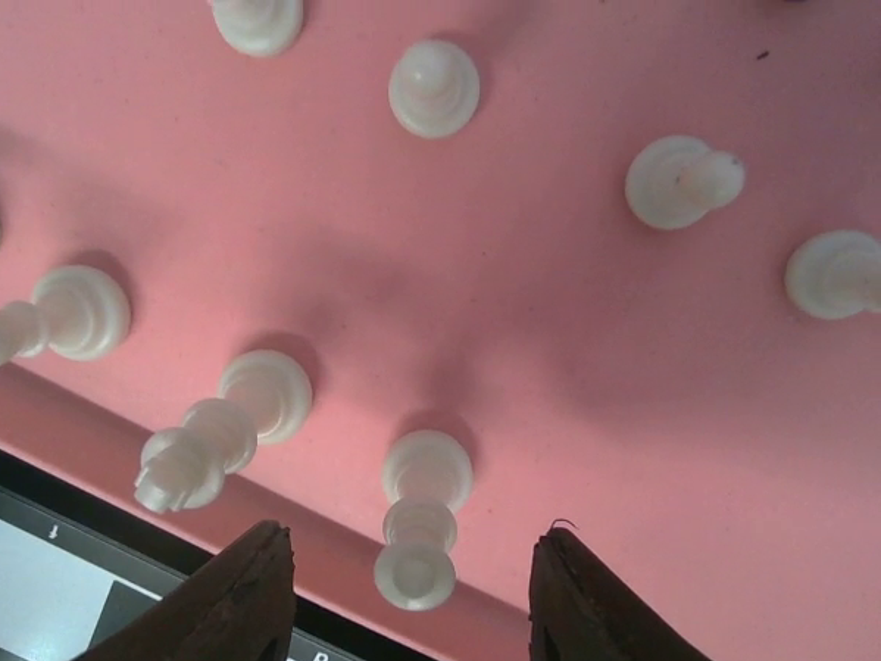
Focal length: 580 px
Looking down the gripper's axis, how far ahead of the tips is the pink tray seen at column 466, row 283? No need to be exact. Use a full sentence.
To be level with the pink tray seen at column 466, row 283, the gripper must still advance 36 mm.
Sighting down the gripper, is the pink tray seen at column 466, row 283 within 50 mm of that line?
yes
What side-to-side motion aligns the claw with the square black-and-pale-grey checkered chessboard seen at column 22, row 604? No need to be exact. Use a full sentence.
The off-center distance of the square black-and-pale-grey checkered chessboard seen at column 22, row 604 from the gripper centerline is 88 mm to the left.
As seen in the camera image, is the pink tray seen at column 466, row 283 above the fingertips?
Yes.
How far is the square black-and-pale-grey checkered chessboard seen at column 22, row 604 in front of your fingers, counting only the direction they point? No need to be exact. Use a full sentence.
The approach-axis offset between the TCP and the square black-and-pale-grey checkered chessboard seen at column 22, row 604 is 17 mm.
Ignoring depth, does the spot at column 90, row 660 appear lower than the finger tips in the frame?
Yes.
